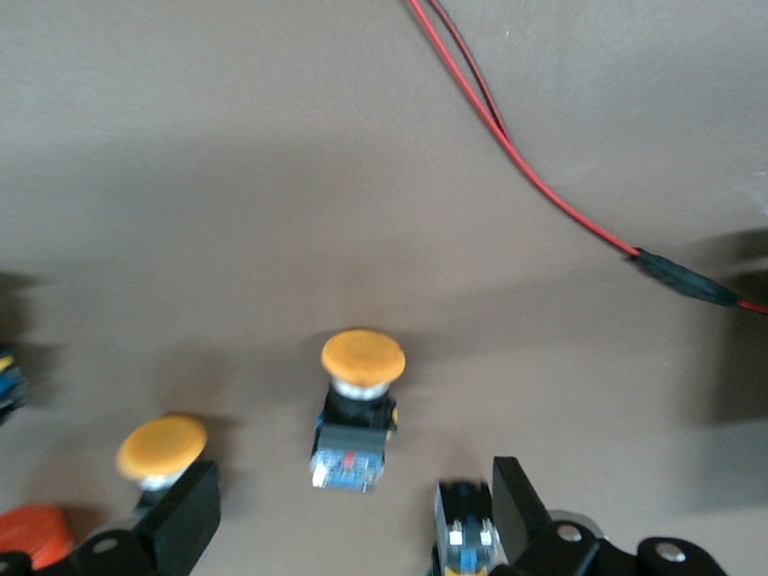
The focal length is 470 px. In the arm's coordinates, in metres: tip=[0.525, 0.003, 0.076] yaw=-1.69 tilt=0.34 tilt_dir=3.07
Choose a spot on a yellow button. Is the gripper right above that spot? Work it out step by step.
Yellow button: pixel (361, 357)
Spot straight below the gripper: (362, 386)
Gap right in the picture ≈ 0.000 m
Gap up in the picture ≈ 0.009 m
Picture right, in the arm's axes = (cos(yaw), sin(yaw)) = (cos(-1.69), sin(-1.69)) = (-0.119, -0.993)
Picture up, in the arm's axes = (-sin(yaw), cos(yaw)) = (0.993, -0.119)
Move = gap right × picture right + gap up × picture up = 0.000 × (-0.119, -0.993) + 0.009 × (0.993, -0.119) = (0.009, -0.001) m
New position = tip + move = (0.525, 0.003) + (0.009, -0.001) = (0.534, 0.002) m
Length of the move = √(0.009² + (-0.001)²) = 0.009 m
Lined up (within 0.02 m)? 0.009 < 0.02, so yes
